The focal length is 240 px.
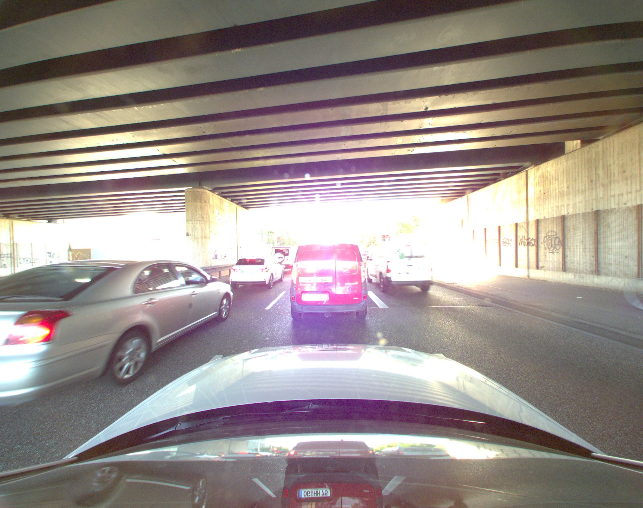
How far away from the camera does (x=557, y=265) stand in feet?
29.3

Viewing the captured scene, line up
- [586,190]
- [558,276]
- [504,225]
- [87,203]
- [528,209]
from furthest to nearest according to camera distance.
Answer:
[87,203], [504,225], [528,209], [558,276], [586,190]

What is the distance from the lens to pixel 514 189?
1090cm

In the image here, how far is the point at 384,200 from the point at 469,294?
37.7 ft

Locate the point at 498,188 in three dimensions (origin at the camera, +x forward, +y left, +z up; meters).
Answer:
(11.90, -8.55, 3.14)

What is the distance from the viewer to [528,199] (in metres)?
10.2

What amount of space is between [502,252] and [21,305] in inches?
587

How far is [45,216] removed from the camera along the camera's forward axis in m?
21.6

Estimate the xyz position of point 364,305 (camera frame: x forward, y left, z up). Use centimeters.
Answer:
(512, -82, -112)

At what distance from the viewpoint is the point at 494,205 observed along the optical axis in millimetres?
12208

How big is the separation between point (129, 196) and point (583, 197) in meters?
21.9

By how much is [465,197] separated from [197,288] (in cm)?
1552

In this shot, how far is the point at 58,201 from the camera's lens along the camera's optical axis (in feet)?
51.7

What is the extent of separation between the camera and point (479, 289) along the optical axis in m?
8.21

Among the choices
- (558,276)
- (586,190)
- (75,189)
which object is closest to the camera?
(586,190)

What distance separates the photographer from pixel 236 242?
16.8 meters

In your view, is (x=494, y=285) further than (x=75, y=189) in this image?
No

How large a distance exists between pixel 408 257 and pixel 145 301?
24.0 feet

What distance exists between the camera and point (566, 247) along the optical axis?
8561mm

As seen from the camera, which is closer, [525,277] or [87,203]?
[525,277]

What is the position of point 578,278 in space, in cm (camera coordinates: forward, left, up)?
(818, -857, -87)

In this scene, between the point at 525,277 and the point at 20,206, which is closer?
the point at 525,277

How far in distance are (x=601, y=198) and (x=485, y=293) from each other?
4537 mm
